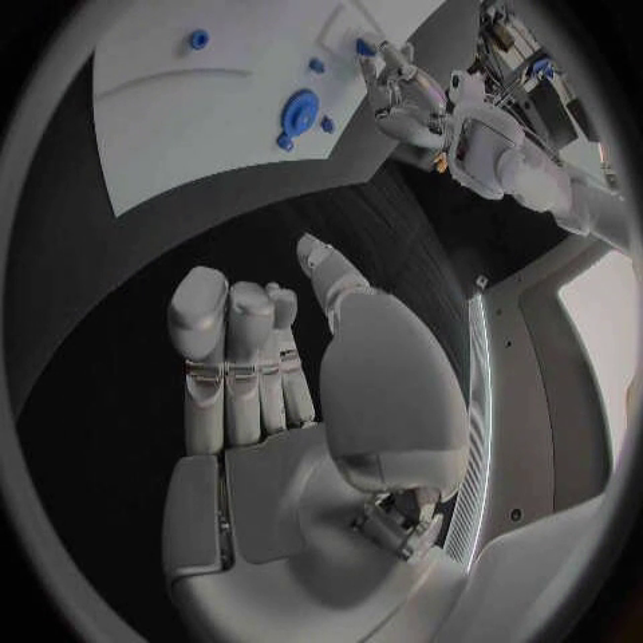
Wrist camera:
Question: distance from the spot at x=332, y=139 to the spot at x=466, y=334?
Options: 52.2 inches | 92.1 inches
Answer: 92.1 inches

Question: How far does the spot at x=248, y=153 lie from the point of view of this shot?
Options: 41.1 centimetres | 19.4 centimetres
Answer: 19.4 centimetres

